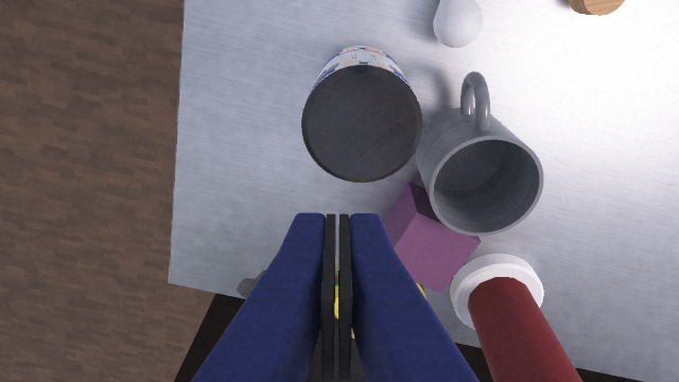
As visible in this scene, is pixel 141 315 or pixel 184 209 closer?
pixel 184 209

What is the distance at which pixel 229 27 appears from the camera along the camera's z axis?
322 mm

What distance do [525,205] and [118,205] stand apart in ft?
4.315

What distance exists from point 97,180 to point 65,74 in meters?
0.326

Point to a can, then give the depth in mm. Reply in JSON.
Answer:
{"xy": [362, 117], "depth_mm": 238}

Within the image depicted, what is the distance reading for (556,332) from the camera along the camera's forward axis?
448 mm

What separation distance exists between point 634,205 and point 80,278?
1.636 meters

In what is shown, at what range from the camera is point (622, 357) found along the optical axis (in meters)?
0.460

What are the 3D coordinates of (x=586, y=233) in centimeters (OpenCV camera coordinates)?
(24.1, 4.2, 39.2)

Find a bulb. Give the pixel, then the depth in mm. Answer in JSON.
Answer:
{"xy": [457, 22], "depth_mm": 282}

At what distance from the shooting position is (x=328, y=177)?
37.6 centimetres

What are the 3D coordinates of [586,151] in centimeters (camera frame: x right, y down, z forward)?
(21.9, -3.5, 35.5)

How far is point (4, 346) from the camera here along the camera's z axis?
5.268 feet

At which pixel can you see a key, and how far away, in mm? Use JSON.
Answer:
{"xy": [248, 284], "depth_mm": 432}

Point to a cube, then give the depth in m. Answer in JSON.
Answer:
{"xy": [425, 240], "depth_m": 0.331}

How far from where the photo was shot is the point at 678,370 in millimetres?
466

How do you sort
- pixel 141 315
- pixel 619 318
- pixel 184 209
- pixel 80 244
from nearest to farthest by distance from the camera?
pixel 184 209 < pixel 619 318 < pixel 80 244 < pixel 141 315

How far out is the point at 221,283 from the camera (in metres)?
0.437

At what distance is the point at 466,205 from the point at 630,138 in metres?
0.155

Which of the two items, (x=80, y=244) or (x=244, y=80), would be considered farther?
(x=80, y=244)

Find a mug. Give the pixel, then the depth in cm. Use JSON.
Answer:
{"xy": [480, 170], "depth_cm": 36.3}

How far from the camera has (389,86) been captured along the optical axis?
22.9 cm
